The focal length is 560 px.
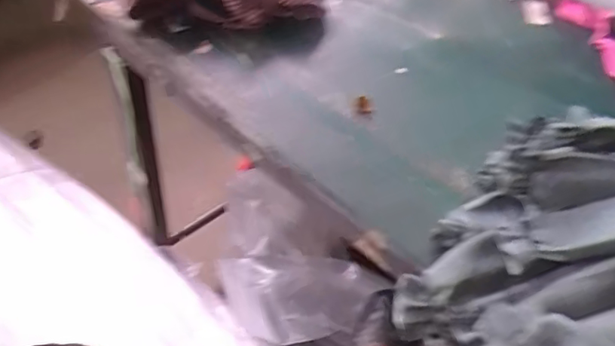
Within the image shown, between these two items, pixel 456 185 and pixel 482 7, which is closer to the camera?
pixel 456 185

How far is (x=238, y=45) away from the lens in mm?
729

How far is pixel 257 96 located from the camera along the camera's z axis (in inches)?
26.23

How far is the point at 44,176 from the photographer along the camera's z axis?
1.234m

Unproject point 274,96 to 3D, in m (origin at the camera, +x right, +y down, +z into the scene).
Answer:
(-0.040, -0.092, 0.670)

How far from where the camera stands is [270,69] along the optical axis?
711mm

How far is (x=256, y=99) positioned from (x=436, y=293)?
1.029 feet

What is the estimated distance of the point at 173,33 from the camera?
0.752 metres

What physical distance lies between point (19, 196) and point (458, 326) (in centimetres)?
104.5

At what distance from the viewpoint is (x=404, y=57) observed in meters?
0.733

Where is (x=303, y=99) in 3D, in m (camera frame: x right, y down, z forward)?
(-0.005, -0.089, 0.668)

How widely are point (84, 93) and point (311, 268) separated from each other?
1.269 meters

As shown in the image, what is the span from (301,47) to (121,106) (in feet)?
1.183

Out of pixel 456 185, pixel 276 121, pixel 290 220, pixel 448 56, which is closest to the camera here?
pixel 456 185

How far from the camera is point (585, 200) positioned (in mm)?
483

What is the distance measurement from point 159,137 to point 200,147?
0.438 feet

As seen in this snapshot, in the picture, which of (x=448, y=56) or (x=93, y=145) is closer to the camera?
(x=448, y=56)

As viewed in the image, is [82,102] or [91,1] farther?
[82,102]

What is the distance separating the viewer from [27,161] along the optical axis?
126.3cm

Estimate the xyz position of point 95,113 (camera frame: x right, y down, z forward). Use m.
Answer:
(-0.689, -0.193, 1.786)

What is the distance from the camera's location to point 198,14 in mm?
739

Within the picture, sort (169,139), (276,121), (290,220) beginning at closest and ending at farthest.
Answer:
(276,121) → (290,220) → (169,139)

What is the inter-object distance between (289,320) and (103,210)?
54.1 cm
